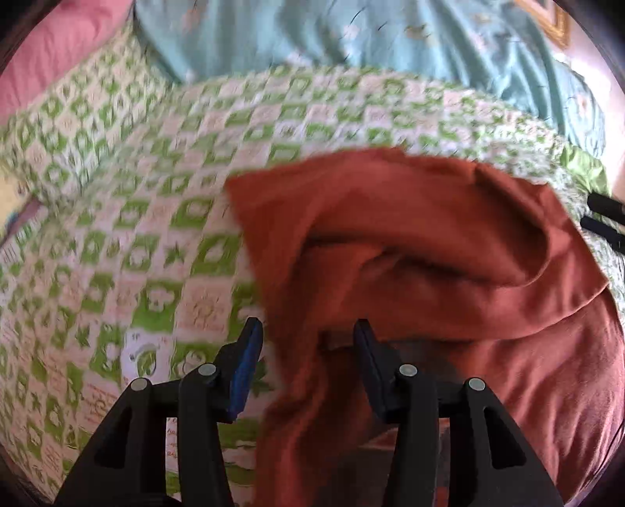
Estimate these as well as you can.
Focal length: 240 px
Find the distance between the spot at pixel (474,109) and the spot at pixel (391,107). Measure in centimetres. ~20.1 centimetres
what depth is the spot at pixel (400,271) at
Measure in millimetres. About 150 millimetres from the camera.
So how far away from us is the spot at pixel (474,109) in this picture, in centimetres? The depth is 31.3 centimetres.
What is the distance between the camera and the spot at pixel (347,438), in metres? About 0.098 metres from the camera.
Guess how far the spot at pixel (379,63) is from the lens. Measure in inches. It's about 12.6 inches away.
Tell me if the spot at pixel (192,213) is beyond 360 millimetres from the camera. No.
